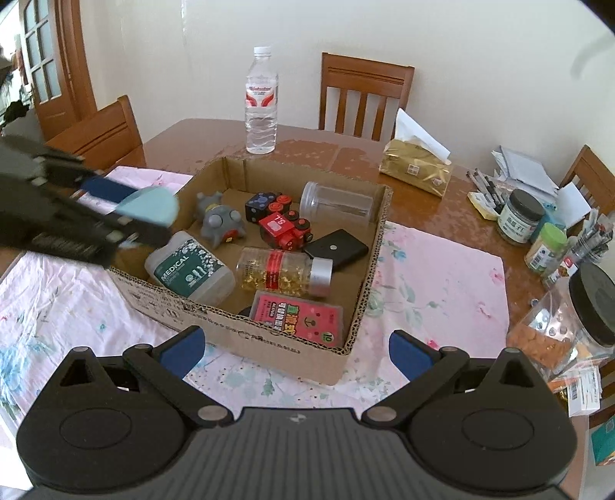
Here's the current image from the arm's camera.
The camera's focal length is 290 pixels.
### Looking at this photo, what's the depth of pixel (x=139, y=67)? Tell me briefly.
Roughly 46.6 in from the viewpoint.

### Need depth of pixel (x=183, y=357) from the camera. Tell me briefly.
I'd say 4.2 in.

### Say the depth of pixel (x=219, y=90). Tell me briefly.
Depth: 48.2 in.

